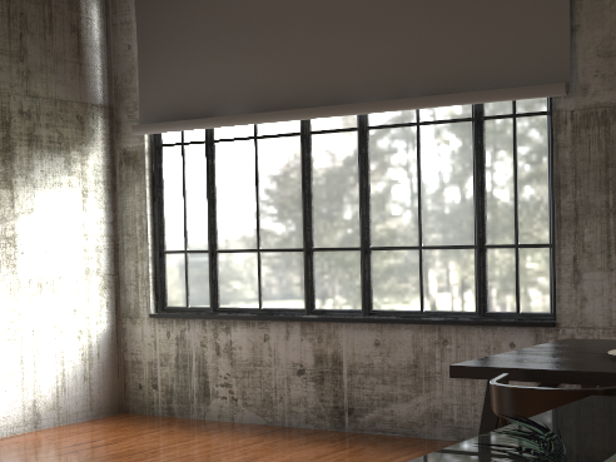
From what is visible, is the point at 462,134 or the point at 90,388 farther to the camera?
the point at 90,388

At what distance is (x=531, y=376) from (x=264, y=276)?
4.97 meters

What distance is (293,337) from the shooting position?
995cm

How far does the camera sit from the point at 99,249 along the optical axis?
11.0 meters

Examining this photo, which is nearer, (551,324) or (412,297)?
(551,324)

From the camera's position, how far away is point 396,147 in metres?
9.43

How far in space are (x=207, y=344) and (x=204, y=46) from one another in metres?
2.78

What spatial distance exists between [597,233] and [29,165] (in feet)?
17.0

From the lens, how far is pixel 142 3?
1091 centimetres

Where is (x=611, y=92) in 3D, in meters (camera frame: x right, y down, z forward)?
(2.27, -1.04, 8.20)

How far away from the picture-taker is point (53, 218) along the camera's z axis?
10.6m

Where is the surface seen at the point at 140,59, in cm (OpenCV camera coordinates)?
(-160, -165, 1096)

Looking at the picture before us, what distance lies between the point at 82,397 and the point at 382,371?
3.13 metres

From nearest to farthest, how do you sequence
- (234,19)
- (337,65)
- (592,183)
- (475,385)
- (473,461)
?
(473,461) < (592,183) < (475,385) < (337,65) < (234,19)

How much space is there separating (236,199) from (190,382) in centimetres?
181

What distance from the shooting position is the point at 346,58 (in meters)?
9.56

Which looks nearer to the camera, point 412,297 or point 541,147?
point 541,147

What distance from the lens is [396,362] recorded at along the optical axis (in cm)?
932

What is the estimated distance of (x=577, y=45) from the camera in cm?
836

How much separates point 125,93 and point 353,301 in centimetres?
325

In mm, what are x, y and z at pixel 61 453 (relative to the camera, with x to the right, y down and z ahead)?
(-1983, 1807, 9089)

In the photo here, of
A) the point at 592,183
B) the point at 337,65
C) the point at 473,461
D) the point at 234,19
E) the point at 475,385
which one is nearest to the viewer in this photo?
the point at 473,461

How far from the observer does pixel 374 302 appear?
9.56 meters
